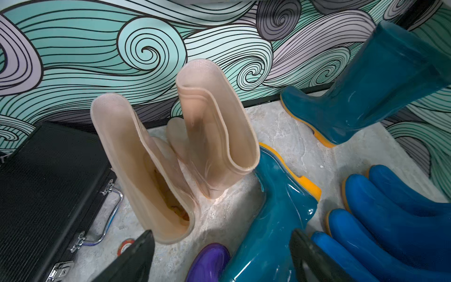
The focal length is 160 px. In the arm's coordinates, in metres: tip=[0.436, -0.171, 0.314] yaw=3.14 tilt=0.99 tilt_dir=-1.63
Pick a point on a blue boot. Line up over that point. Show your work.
Blue boot: at (260, 261)
Spot straight below the gripper: (211, 238)
Error right in the image ~ 0.092 m
Error up in the image ~ -0.036 m
Image right, in the arm's axes = (cos(yaw), sin(yaw)) = (cos(3.14), sin(3.14)) = (-1.000, 0.002)
Image up, in the arm's axes = (-sin(yaw), cos(yaw)) = (-0.002, -1.000)
Move = error right * image right + error up * image up = 0.092 * (-1.000, 0.002) + (-0.036) * (-0.002, -1.000) = (-0.092, 0.036) m
Goal = tip + move = (0.436, -0.171) + (-0.092, 0.036) = (0.344, -0.135) m
Length of the move = sqrt((-0.092)**2 + 0.036**2) = 0.099 m
Lined up before the move (within 0.02 m)? 0.099 >= 0.02, so no
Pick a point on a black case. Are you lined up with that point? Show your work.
Black case: at (57, 173)
Spot straight below the gripper: (211, 238)
Error right in the image ~ -0.331 m
Error up in the image ~ 0.112 m
Image right, in the arm's axes = (cos(yaw), sin(yaw)) = (cos(3.14), sin(3.14)) = (-1.000, 0.002)
Image up, in the arm's axes = (-sin(yaw), cos(yaw)) = (-0.002, -1.000)
Move = error right * image right + error up * image up = -0.331 * (-1.000, 0.002) + 0.112 * (-0.002, -1.000) = (0.331, -0.113) m
Goal = tip + move = (0.436, -0.171) + (0.331, -0.113) = (0.767, -0.284) m
Length of the move = sqrt(0.331**2 + (-0.113)**2) = 0.350 m
Lined up (within 0.02 m)? 0.350 >= 0.02, so no
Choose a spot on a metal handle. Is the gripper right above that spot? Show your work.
Metal handle: at (80, 242)
Spot straight below the gripper: (211, 238)
Error right in the image ~ -0.262 m
Error up in the image ~ -0.006 m
Image right, in the arm's axes = (cos(yaw), sin(yaw)) = (cos(3.14), sin(3.14)) = (-1.000, 0.002)
Image up, in the arm's axes = (-sin(yaw), cos(yaw)) = (-0.002, -1.000)
Move = error right * image right + error up * image up = -0.262 * (-1.000, 0.002) + (-0.006) * (-0.002, -1.000) = (0.262, 0.005) m
Goal = tip + move = (0.436, -0.171) + (0.262, 0.005) = (0.698, -0.166) m
Length of the move = sqrt(0.262**2 + 0.005**2) = 0.262 m
Lined up (within 0.02 m)? 0.262 >= 0.02, so no
